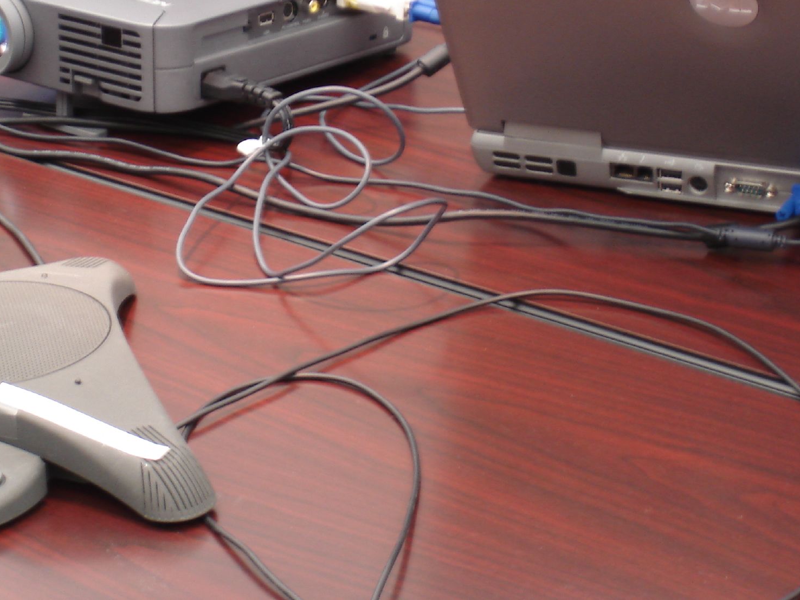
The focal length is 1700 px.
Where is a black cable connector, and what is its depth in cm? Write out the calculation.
Pixel: (238, 90)
Edge pixels: (202, 82), (283, 97)
Size in the image = sqrt((283 - 202)^2 + (97 - 82)^2) = 82 px
True size ≈ 5.0 cm
Distance from the camera = focal length * true size / size in the image = 1700 * 5.0 / 82 = 103.7 cm
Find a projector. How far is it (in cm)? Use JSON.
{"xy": [173, 10], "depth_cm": 100.9}
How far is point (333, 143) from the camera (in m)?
1.036
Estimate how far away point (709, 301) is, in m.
0.887
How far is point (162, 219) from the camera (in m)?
0.956
